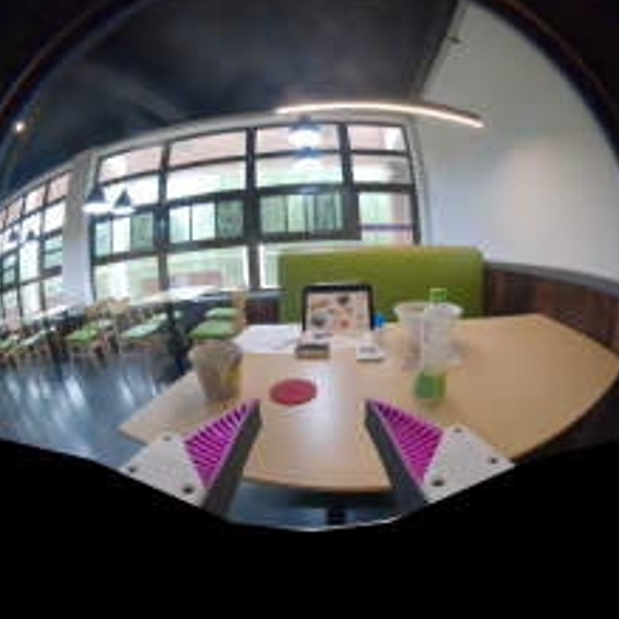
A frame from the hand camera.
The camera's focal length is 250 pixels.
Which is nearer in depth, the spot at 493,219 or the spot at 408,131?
spot at 493,219
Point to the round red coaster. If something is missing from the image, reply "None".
292,394
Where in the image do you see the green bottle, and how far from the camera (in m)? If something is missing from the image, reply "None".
431,363, 0.36 m
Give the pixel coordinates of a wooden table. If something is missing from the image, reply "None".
504,368
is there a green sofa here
yes
